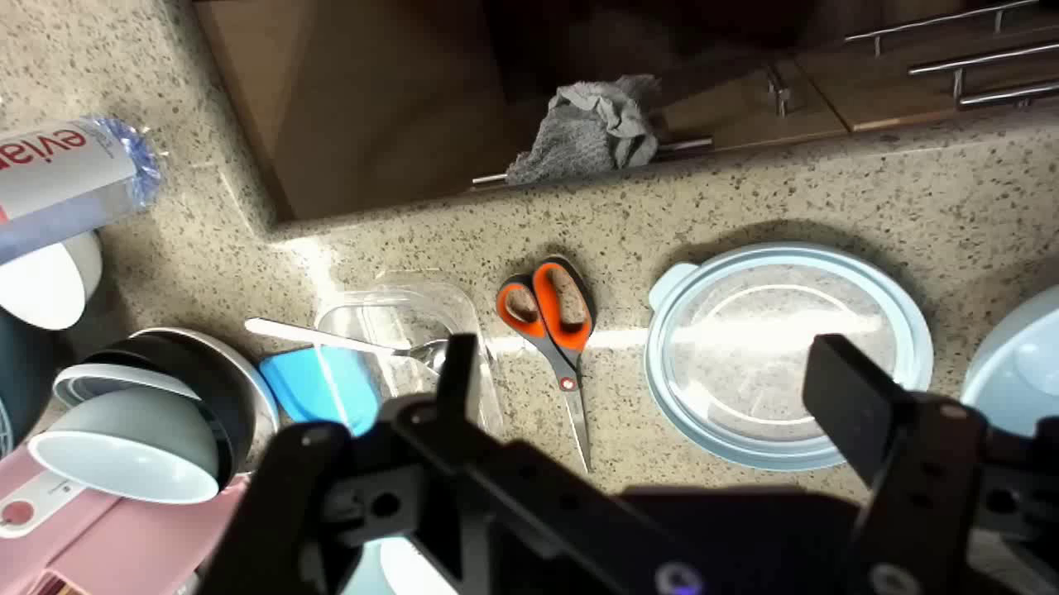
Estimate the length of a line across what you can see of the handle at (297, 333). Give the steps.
Real size ≈ 11.8 cm
Edges: (244, 323), (393, 353)
Size in pixels = √((393 - 244)² + (353 - 323)²) = 152 px
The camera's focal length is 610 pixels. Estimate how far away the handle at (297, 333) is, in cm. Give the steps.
Distance = focal length · real size / size in pixels = 610 · 11.8 / 152 = 47.4 cm
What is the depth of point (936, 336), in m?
0.411
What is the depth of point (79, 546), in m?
0.542
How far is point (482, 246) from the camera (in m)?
0.477
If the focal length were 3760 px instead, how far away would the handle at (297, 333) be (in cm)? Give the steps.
Distance = focal length · real size / size in pixels = 3760 · 11.8 / 152 = 291.9 cm
